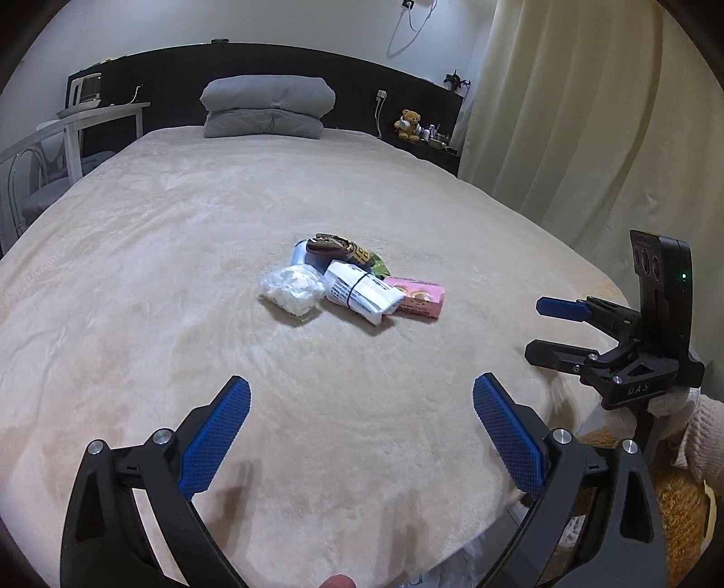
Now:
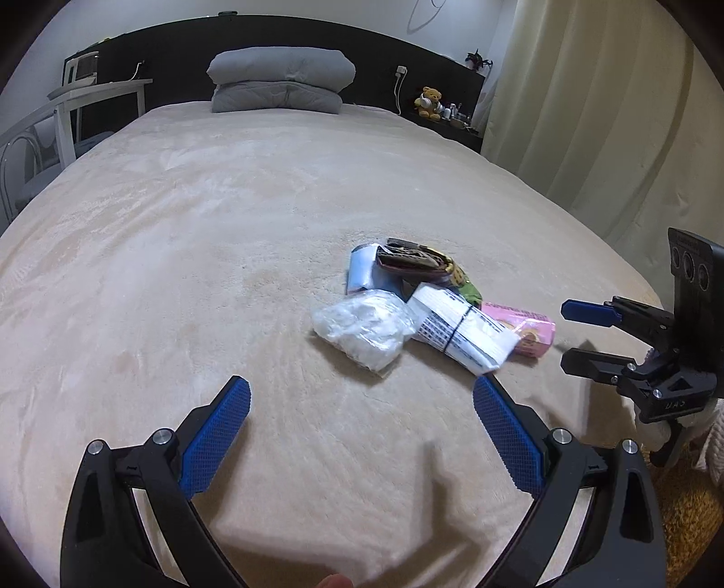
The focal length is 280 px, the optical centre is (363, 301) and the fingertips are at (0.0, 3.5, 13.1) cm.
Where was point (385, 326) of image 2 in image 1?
[299, 282]
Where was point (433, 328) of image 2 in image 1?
[339, 288]
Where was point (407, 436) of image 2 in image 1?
[312, 355]
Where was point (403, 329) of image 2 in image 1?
[313, 285]
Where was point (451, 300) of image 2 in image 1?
[352, 269]
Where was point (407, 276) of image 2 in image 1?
[325, 256]
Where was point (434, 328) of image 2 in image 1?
[339, 289]
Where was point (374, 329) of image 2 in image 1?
[292, 284]
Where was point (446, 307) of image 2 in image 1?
[347, 274]
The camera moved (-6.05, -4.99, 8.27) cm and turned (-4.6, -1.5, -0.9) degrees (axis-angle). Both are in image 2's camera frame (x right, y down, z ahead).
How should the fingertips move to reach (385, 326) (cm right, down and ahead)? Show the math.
Match in image 1: (299, 282)
Lens distortion: small
Without the rotation = (299, 282) rotated by (4.6, 1.5, 0.9) degrees = (307, 258)
Disparity in x = 307 - 385 = -78 px
Pixels from centre = 307 - 363 = -56 px
Depth = (focal length × move right - pixels from centre × move ahead) / disparity = (280 × (-6.05) - (-56) × 8.27) / (-78) = (-1694 - (-463.12)) / (-78) = -1230.88 / (-78) = 15.8 cm
Right of the camera = (x - centre x) × depth / focal length = (385 - 363) × 15.8 / 280 = 1.2 cm
Down from the camera = (y - centre y) × depth / focal length = (326 - 301) × 15.8 / 280 = 1.4 cm
From the fingertips = (right, down, depth) - fingertips = (1.2, 1.4, 15.8) - (0.0, 3.5, 13.1) = (1.2, -2.1, 2.7) cm
Between the fingers? no
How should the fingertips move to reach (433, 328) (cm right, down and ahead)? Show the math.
Match in image 1: (339, 288)
Lens distortion: small
Without the rotation = (339, 288) rotated by (4.6, 1.5, 0.9) degrees = (347, 265)
Disparity in x = 347 - 433 = -86 px
Pixels from centre = 347 - 363 = -16 px
Depth = (focal length × move right - pixels from centre × move ahead) / disparity = (280 × (-6.05) - (-16) × 8.27) / (-86) = (-1694 - (-132.32)) / (-86) = -1561.68 / (-86) = 18.2 cm
Right of the camera = (x - centre x) × depth / focal length = (433 - 363) × 18.2 / 280 = 4.5 cm
Down from the camera = (y - centre y) × depth / focal length = (328 - 301) × 18.2 / 280 = 1.8 cm
From the fingertips = (right, down, depth) - fingertips = (4.5, 1.8, 18.2) - (0.0, 3.5, 13.1) = (4.5, -1.7, 5.1) cm
Between the fingers? no
